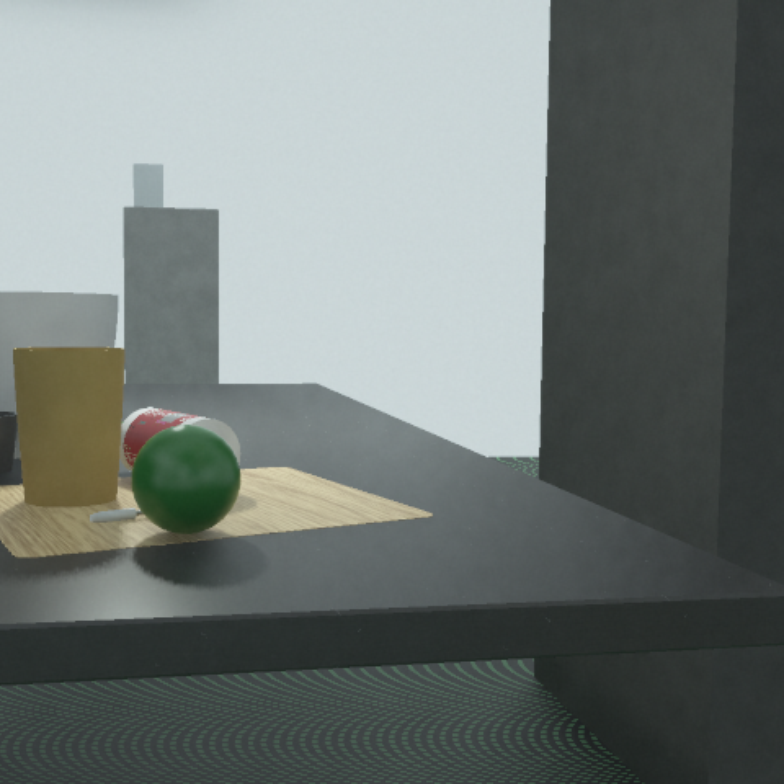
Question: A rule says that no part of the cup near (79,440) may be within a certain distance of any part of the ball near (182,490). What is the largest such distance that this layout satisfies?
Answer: 86 millimeters

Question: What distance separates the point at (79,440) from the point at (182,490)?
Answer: 153 millimeters

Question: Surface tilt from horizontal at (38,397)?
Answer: 87 deg

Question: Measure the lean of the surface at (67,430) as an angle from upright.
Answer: 4 deg

